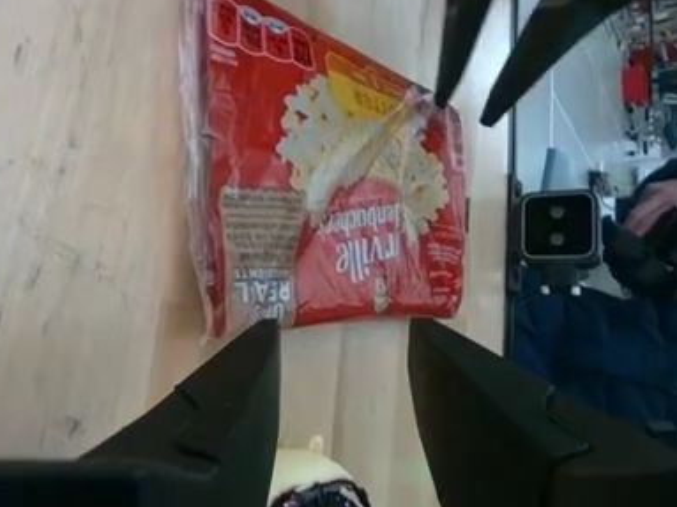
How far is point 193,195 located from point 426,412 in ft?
0.297

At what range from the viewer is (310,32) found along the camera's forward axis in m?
0.185

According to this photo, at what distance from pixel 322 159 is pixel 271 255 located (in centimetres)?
4.1

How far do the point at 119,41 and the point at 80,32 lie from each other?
1.1cm

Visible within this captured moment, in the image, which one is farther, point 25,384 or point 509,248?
point 509,248

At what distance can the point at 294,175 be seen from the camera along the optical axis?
0.171 meters

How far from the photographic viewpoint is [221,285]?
0.479ft

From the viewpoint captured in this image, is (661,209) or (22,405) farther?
(661,209)

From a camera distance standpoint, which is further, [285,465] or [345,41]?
[345,41]

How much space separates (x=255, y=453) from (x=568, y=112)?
3.341m

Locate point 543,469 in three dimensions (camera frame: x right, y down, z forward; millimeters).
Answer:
(21, 23, 62)

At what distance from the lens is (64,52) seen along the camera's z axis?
12.7cm

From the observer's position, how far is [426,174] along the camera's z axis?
9.82 inches

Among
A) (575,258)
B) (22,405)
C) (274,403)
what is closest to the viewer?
(274,403)

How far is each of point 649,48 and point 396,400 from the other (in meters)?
4.216

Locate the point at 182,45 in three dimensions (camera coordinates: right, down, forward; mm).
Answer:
(-45, -59, 158)

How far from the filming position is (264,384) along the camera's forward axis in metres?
0.079

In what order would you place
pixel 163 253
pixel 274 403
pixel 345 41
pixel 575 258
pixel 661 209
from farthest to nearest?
pixel 661 209 > pixel 575 258 > pixel 345 41 > pixel 163 253 > pixel 274 403

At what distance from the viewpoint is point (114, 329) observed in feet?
0.448

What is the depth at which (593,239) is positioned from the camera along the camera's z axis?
35.5 cm

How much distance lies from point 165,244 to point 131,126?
0.032m

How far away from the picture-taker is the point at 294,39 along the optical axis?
0.178 meters

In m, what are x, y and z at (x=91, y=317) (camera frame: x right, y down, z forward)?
(-0.059, 0.015, 0.131)
